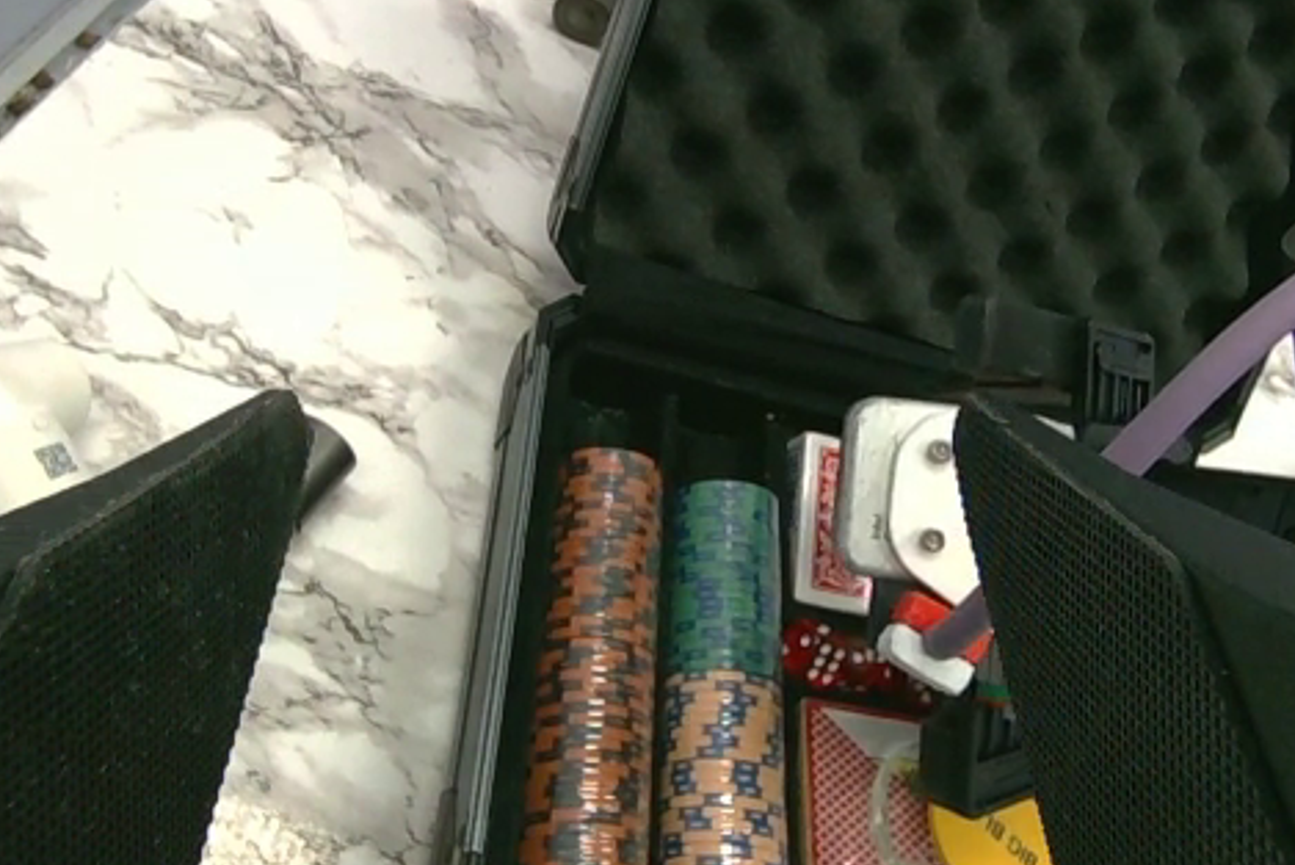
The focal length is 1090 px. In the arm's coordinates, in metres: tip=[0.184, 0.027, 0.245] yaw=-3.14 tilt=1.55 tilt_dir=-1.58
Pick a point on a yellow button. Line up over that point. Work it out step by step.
Yellow button: pixel (995, 858)
Spot straight below the gripper: (345, 804)
Error right in the image ≈ 0.201 m
Error up in the image ≈ -0.007 m
Image right, in the arm's axes = (cos(yaw), sin(yaw)) = (cos(-3.14), sin(-3.14)) = (-1.000, -0.002)
Image up, in the arm's axes = (-sin(yaw), cos(yaw)) = (0.002, -1.000)
Move = error right × image right + error up × image up = 0.201 × (-1.000, -0.002) + (-0.007) × (0.002, -1.000) = (-0.201, 0.007) m
Goal = tip + move = (0.184, 0.027) + (-0.201, 0.007) = (-0.017, 0.034) m
Length of the move = √((-0.201)² + 0.007²) = 0.201 m
Lined up to begin with (within 0.02 m)? 0.201 ≥ 0.02, so no
